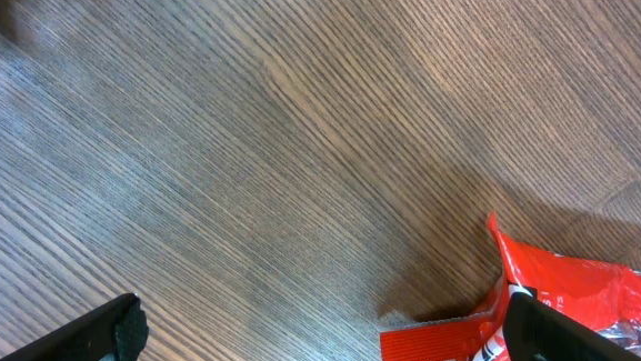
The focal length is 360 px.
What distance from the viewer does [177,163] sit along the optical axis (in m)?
0.173

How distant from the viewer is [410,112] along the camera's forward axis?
0.548ft

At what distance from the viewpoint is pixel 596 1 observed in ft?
0.507

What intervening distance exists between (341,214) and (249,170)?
50 mm

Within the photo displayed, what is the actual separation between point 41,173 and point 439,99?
191 millimetres

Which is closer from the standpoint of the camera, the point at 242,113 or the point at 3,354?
the point at 242,113

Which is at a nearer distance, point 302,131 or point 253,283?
point 302,131

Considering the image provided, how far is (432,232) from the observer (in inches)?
7.25

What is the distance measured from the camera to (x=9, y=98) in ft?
0.535

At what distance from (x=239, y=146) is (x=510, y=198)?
5.38 inches

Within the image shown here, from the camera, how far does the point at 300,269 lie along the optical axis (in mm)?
189

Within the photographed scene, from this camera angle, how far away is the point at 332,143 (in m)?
0.171

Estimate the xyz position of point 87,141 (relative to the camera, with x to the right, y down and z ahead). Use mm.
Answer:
(-109, -18, 169)

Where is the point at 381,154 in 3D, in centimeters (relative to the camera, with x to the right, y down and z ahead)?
(2.9, -1.2, 17.3)

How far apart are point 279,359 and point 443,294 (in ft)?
0.328

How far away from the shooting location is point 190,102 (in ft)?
0.540

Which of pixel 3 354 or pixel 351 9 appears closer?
pixel 351 9

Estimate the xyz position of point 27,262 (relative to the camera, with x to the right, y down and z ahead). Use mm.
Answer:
(-152, 43, 186)

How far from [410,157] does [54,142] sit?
0.167 meters

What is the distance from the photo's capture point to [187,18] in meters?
0.155

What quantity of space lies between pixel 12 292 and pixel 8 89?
10.7 cm
